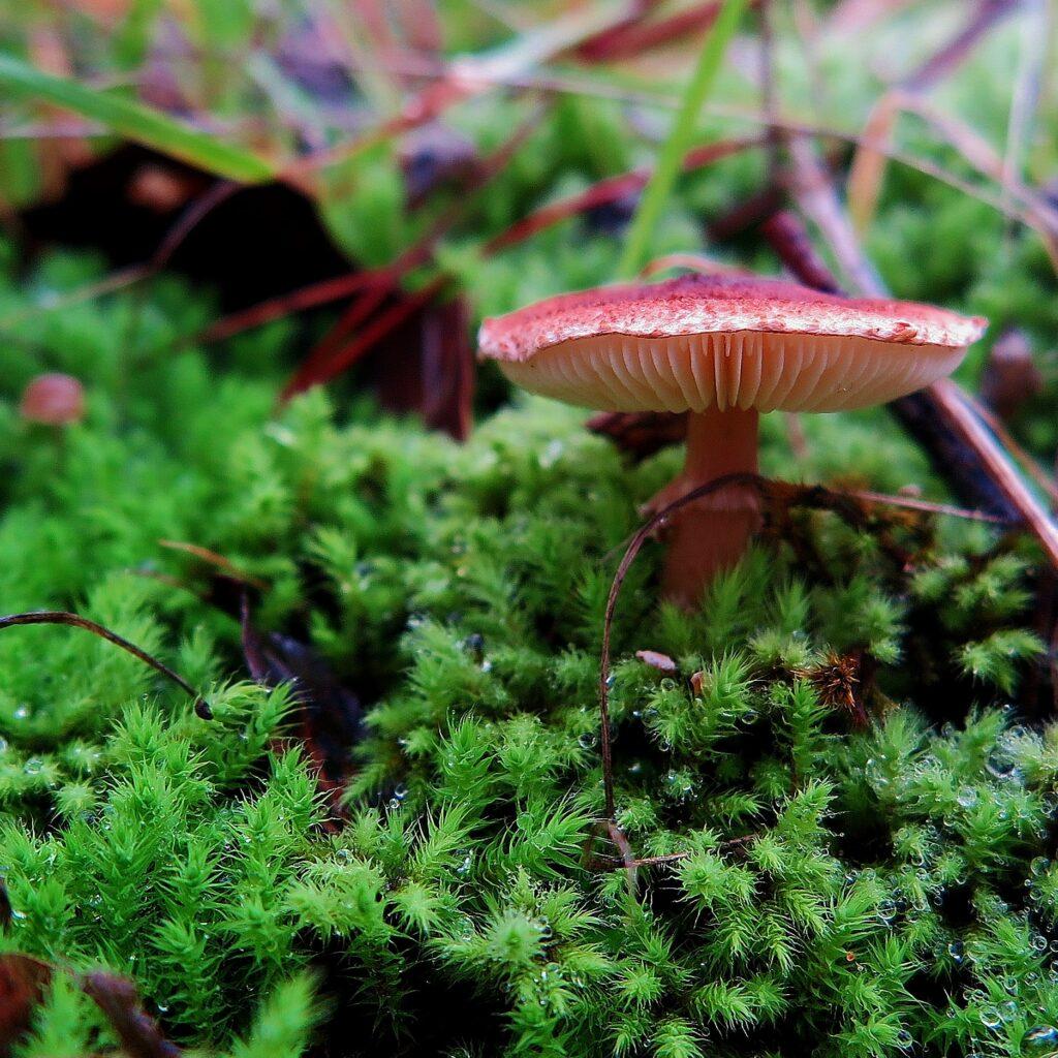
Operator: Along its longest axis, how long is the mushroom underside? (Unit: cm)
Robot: 3.5cm
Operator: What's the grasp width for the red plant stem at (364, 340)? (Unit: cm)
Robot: 0.2cm
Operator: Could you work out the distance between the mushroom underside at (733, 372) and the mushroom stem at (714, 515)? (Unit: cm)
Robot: 1.7cm
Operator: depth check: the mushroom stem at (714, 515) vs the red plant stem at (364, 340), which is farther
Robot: the red plant stem
